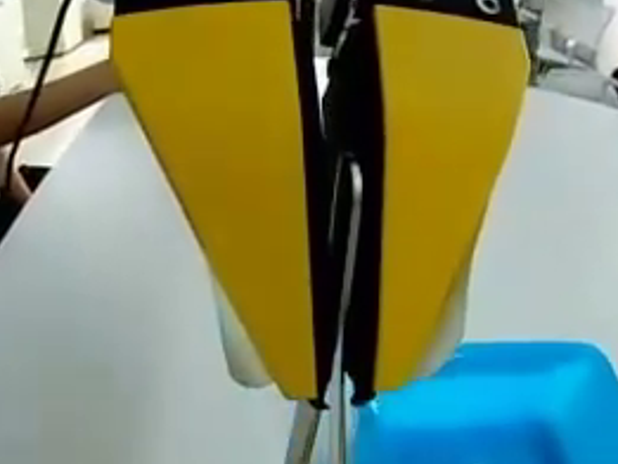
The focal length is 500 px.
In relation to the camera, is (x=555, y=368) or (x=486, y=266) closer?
(x=555, y=368)

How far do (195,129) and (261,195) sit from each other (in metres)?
0.010

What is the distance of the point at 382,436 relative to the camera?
208 mm

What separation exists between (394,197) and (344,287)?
1.3 cm

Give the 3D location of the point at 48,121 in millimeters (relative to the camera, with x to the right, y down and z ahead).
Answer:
(-321, -152, 562)

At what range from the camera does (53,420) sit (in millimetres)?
206

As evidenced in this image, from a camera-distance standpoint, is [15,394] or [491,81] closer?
[491,81]

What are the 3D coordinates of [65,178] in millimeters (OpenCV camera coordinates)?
(-210, -54, 401)

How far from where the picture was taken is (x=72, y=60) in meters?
3.532

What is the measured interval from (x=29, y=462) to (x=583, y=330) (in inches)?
12.84

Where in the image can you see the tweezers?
[297, 462]

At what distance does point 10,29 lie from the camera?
115.96 inches

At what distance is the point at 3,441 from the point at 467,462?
0.221 metres

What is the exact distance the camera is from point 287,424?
0.711 ft

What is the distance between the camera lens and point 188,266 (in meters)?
0.307

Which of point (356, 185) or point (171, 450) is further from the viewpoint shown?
point (171, 450)

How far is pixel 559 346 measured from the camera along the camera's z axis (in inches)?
7.77

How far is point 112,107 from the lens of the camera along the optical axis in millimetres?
543
